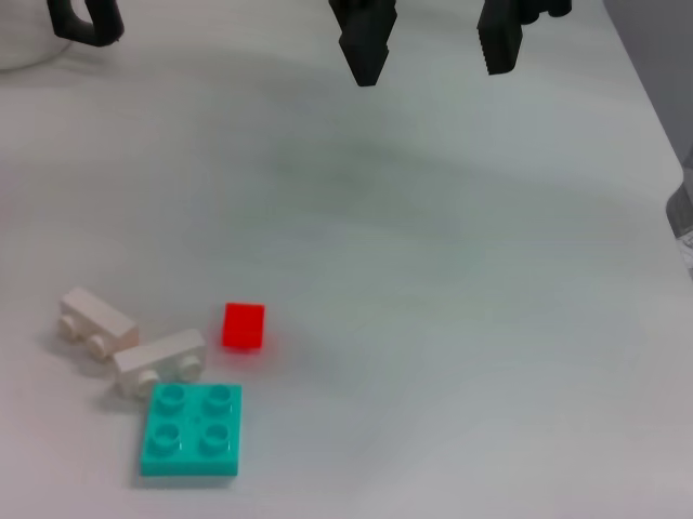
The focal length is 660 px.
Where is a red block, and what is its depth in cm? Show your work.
Position in the image: (244, 325)
Edges: (241, 352), (244, 302)
Size in pixels = sqrt((244 - 241)^2 + (352 - 302)^2) = 50 px
Actual size ≈ 2.0 cm
Distance = focal length * actual size / size in pixels = 660 * 2.0 / 50 = 26.4 cm
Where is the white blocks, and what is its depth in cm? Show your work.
Position in the image: (130, 341)
Edges: (85, 345), (109, 305)
Size in pixels = sqrt((109 - 85)^2 + (345 - 305)^2) = 47 px
Actual size ≈ 1.7 cm
Distance = focal length * actual size / size in pixels = 660 * 1.7 / 47 = 23.9 cm
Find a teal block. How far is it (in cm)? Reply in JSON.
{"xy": [191, 430], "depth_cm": 22.3}
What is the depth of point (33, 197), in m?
0.316
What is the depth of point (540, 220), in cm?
35.7
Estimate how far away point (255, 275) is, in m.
0.296
